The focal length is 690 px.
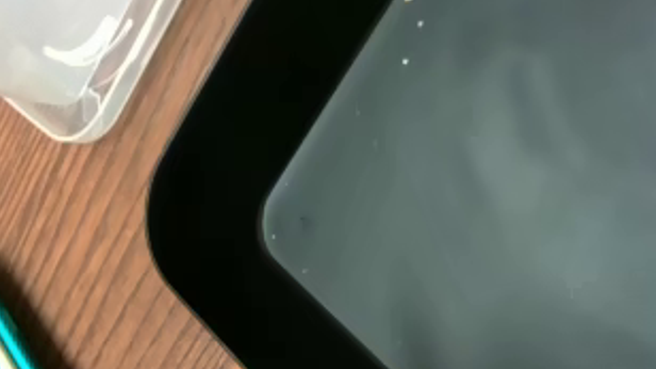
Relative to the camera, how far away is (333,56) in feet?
0.664

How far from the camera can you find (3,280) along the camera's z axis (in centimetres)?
28.3

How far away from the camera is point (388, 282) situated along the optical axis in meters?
0.194

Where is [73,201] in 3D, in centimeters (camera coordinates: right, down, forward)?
(-10.1, 0.7, 26.6)

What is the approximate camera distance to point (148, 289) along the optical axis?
241 mm

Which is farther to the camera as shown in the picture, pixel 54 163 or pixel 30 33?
pixel 54 163

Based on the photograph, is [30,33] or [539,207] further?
[30,33]

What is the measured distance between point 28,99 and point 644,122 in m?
0.196

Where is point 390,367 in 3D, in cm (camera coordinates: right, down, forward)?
(1.7, 5.1, 19.0)

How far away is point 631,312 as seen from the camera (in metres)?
0.164

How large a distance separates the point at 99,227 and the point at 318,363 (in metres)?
0.117

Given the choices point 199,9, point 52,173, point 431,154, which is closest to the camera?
point 431,154

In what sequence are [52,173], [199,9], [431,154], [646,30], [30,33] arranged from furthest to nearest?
[52,173], [199,9], [30,33], [431,154], [646,30]

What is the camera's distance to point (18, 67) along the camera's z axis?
0.228 metres

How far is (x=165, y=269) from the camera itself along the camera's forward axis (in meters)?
0.178

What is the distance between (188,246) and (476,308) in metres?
0.079

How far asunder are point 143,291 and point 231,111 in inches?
3.46

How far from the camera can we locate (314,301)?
20.3 centimetres

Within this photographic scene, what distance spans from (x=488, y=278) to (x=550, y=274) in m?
0.015

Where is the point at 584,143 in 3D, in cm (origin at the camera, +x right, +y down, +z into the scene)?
(6.1, -0.9, 17.4)

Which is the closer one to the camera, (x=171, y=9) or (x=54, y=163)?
(x=171, y=9)

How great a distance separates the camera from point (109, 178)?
0.843 ft

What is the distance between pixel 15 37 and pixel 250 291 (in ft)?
0.367
